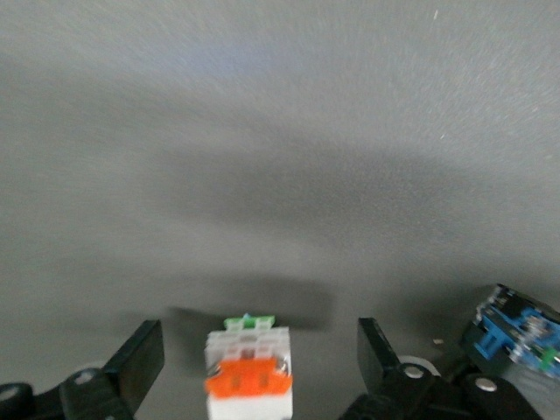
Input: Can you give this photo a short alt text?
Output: Gripper over small colourful parts on a grey surface
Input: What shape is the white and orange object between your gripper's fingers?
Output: It is roughly a rectangular block.
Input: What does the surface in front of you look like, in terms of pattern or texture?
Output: It is plain grey with a fine, slightly grainy texture and a few tiny light specks.
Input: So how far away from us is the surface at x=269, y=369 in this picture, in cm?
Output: The estimated depth of the surface at x=269, y=369 from the camera is 14.2 centimetres.
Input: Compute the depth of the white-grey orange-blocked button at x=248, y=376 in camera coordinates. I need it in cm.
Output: Seen from the camera, the white-grey orange-blocked button at x=248, y=376 lies at a depth of 14.1 centimetres.
